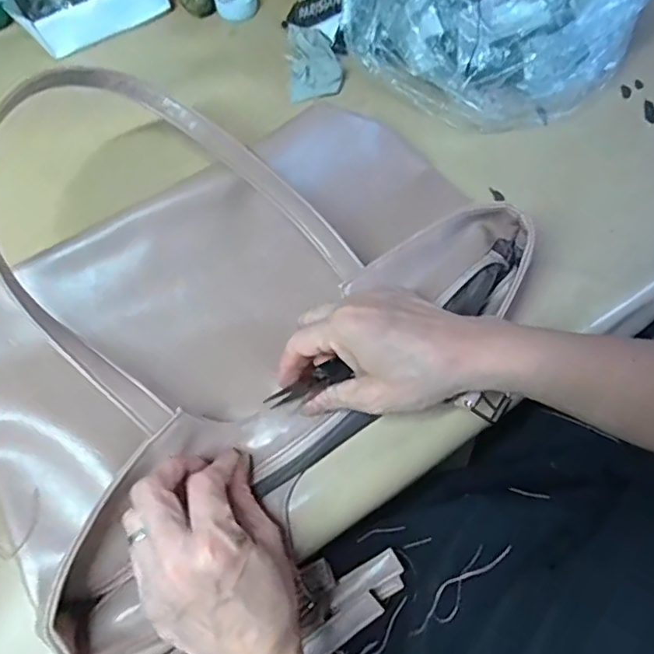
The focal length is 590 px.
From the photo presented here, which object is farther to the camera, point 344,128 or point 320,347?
point 344,128

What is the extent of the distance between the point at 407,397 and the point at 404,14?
0.35 m

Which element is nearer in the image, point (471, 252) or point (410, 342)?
point (410, 342)

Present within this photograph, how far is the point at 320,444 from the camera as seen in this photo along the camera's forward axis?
0.39 m

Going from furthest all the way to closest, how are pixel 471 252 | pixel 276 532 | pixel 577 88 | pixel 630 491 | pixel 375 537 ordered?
pixel 577 88
pixel 375 537
pixel 471 252
pixel 276 532
pixel 630 491

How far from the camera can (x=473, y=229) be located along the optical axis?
0.42m

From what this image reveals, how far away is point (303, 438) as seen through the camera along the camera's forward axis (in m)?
0.39

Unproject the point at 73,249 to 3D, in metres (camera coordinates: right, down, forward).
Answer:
(-0.178, -0.055, 0.429)

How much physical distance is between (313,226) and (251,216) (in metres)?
0.05

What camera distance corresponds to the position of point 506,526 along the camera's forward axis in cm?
38.9

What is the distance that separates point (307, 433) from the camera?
393 millimetres

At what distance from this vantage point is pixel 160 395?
1.402ft

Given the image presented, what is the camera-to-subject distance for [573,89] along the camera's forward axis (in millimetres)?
514

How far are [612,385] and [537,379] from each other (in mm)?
44

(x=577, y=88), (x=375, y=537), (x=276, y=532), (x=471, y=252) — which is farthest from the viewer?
(x=577, y=88)

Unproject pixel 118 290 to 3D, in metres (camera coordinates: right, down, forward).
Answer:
(-0.146, -0.026, 0.429)

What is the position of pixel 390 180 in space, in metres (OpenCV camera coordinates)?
(0.054, -0.124, 0.494)

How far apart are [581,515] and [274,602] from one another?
7.08 inches

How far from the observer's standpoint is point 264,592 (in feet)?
1.06

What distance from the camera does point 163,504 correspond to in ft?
1.07

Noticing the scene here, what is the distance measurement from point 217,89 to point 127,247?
0.22m

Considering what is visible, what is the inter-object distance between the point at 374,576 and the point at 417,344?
19.9 centimetres

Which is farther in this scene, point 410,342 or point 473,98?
point 473,98
